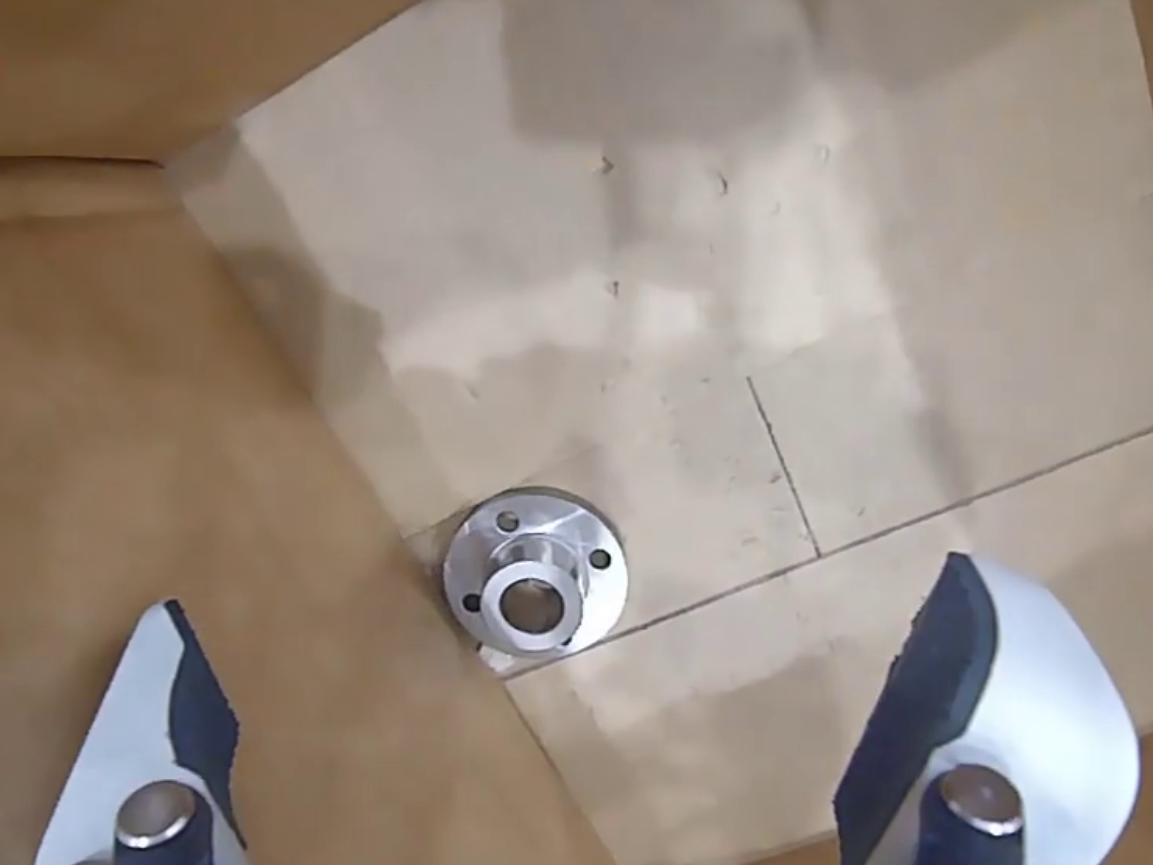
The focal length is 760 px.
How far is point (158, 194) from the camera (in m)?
0.182
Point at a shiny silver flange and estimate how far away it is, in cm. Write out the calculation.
Location: (535, 572)
Edges: (446, 596), (622, 552)
Size in the image = sqrt((622 - 446)^2 + (596 - 552)^2) = 181 px
True size ≈ 5.6 cm
Distance from the camera = focal length * true size / size in the image = 760 * 5.6 / 181 = 23.5 cm
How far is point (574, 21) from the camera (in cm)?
17.5
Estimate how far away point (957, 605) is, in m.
0.094
